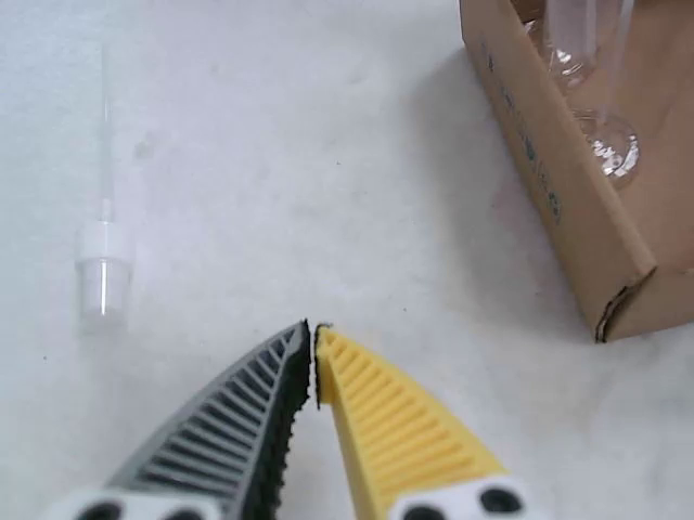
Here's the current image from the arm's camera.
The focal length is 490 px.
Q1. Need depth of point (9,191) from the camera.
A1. 30.1 centimetres

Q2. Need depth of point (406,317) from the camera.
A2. 21.3 centimetres

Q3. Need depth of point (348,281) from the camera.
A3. 22.7 centimetres

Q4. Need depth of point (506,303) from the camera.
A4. 21.1 centimetres

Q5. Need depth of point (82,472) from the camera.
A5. 20.7 centimetres

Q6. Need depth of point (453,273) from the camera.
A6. 21.9 centimetres

